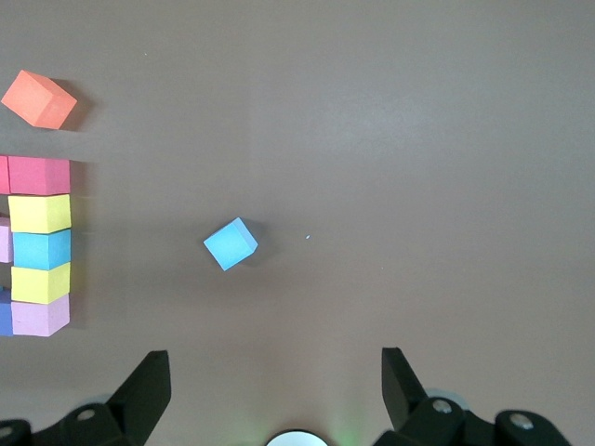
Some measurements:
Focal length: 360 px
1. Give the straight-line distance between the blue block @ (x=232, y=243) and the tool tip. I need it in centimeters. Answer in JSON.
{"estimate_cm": 43.5}
